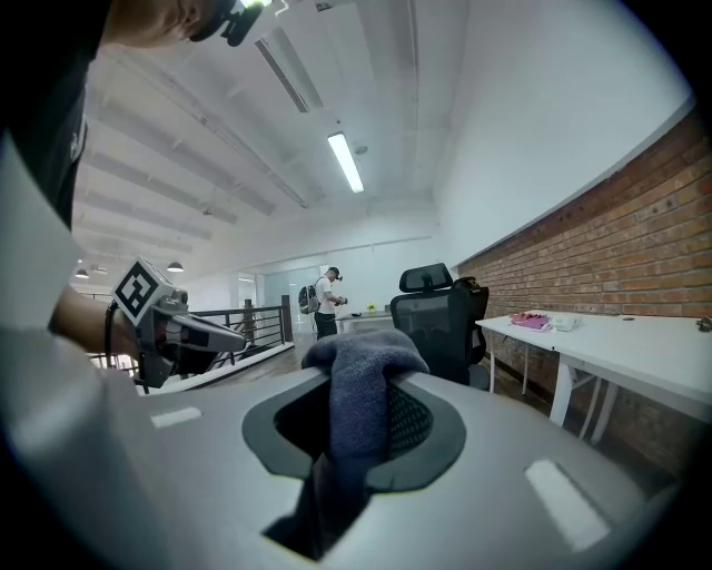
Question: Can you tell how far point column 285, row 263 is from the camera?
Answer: Looks like 4.08 metres.

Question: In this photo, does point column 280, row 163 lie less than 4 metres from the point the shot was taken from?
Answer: yes

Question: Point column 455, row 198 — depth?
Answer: Looks like 2.10 metres.

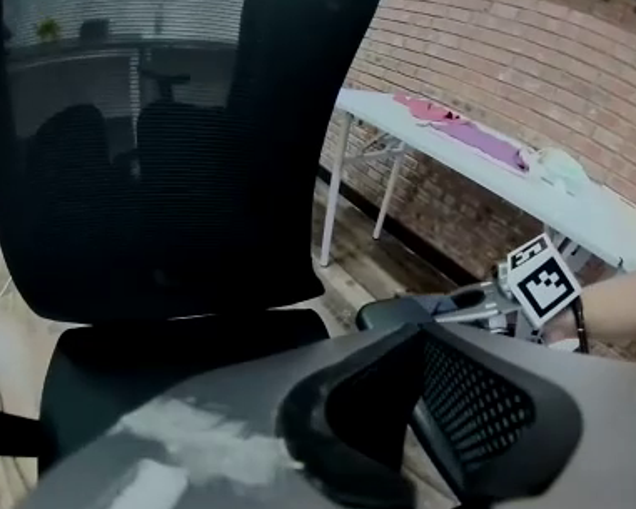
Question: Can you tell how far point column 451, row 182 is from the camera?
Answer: Looks like 0.93 metres.

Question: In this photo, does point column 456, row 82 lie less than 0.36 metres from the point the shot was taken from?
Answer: no

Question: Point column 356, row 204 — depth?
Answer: Looks like 1.50 metres.

